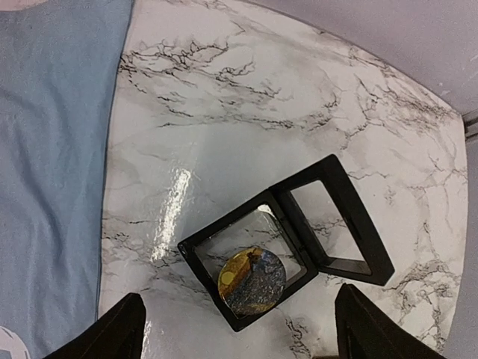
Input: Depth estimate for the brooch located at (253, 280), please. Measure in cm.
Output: 15.0 cm
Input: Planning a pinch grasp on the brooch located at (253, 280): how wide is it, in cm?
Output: 4.3 cm
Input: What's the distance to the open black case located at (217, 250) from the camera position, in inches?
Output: 6.4 in
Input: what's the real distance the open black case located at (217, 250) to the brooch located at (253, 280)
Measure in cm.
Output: 3.0 cm
